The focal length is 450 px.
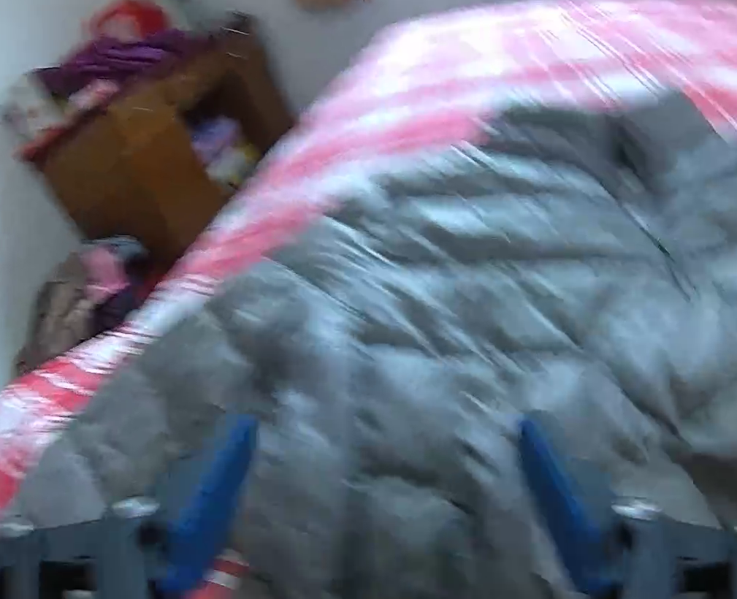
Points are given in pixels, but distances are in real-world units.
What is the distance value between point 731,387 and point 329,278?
0.781ft

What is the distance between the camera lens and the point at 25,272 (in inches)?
54.29

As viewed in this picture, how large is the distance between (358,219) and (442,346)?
0.488ft

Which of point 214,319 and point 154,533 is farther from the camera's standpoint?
point 214,319

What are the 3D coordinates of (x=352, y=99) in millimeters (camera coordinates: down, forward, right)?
(-377, 797, -32)

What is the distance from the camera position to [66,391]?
1.249ft

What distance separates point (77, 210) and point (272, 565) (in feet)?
5.865

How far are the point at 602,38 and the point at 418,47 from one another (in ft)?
1.475

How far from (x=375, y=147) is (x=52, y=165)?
1.442m

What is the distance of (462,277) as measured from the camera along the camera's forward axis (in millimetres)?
264

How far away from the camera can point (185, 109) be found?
165.4 cm

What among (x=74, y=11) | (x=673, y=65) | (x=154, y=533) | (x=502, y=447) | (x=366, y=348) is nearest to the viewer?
(x=154, y=533)

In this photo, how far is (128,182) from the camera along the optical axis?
4.405ft

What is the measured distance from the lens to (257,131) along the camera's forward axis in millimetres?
1987

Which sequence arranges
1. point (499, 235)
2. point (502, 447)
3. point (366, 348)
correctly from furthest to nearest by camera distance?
point (499, 235) > point (366, 348) > point (502, 447)

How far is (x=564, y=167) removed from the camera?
0.341 m

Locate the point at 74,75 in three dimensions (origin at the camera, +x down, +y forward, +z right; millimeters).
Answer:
(-775, 1182, -1029)

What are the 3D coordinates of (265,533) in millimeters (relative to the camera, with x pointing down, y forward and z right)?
(99, 170, -44)

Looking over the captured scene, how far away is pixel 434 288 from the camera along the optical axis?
0.859 ft

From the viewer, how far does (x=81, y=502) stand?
216 mm

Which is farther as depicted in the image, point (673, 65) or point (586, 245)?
point (673, 65)

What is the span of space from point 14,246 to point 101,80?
2.376 feet

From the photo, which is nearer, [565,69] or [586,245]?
[586,245]
